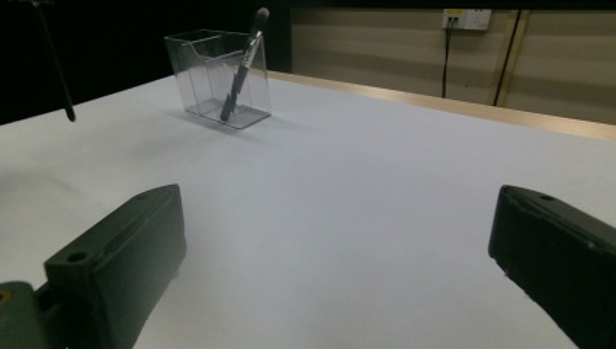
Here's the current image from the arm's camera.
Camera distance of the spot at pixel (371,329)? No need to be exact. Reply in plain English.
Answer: The spot at pixel (371,329) is at a depth of 7 in.
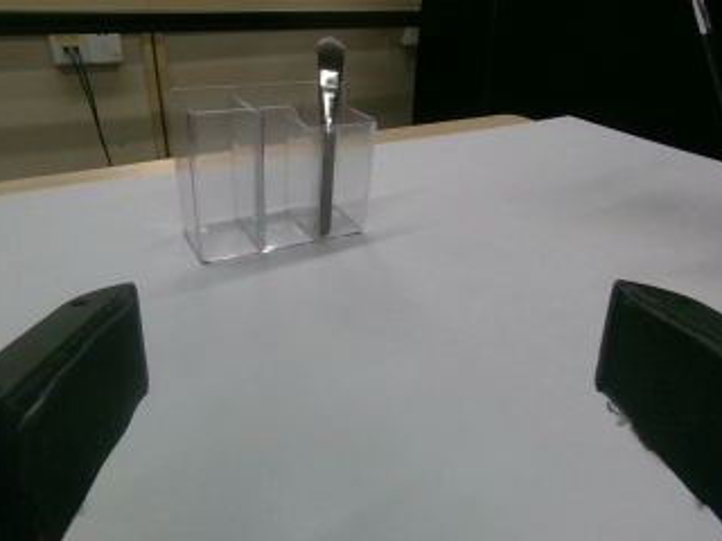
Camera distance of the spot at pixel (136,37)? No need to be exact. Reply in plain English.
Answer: The spot at pixel (136,37) is at a depth of 51 in.
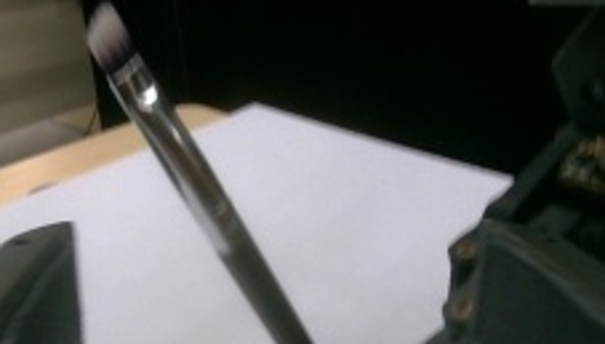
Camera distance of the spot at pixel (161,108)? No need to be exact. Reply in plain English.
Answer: The spot at pixel (161,108) is at a depth of 3 in.
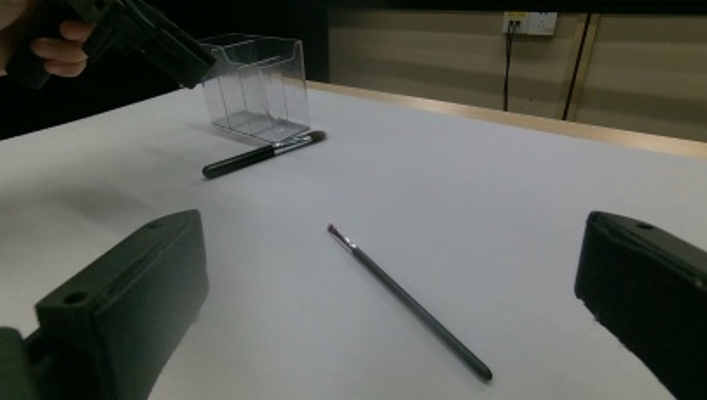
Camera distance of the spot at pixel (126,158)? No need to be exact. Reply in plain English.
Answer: The spot at pixel (126,158) is at a depth of 16 in.
